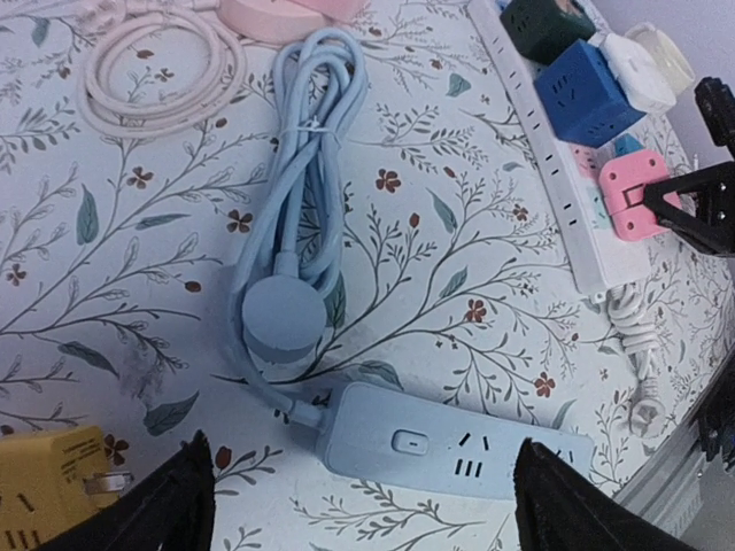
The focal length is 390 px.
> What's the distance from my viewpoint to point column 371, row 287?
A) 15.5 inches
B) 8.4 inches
B)
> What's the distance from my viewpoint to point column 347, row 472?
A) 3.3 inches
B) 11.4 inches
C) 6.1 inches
C)
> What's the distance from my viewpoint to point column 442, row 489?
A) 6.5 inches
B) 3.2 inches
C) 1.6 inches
A)
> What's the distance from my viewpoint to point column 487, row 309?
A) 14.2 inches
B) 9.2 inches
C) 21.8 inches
B)
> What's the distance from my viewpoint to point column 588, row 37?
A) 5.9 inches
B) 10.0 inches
B)
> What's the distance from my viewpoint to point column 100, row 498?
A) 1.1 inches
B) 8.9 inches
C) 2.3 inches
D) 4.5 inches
D)
